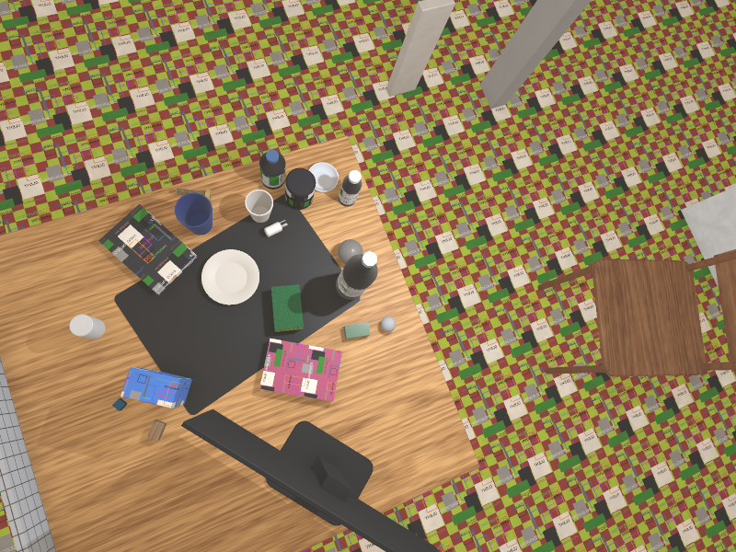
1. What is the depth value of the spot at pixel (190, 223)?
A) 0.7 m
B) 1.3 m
B
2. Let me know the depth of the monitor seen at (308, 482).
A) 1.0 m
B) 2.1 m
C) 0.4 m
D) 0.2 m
A
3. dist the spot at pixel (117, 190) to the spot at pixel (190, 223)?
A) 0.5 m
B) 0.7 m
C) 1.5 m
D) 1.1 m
D
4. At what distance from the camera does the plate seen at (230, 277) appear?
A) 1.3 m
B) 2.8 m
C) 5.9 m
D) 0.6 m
A
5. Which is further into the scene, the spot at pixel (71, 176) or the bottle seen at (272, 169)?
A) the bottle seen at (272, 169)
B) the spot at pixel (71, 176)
B
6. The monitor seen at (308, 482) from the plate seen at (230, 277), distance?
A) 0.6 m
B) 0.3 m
A
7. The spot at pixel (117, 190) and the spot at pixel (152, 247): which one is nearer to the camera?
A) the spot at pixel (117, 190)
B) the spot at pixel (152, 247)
B
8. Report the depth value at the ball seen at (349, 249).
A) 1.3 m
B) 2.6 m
A
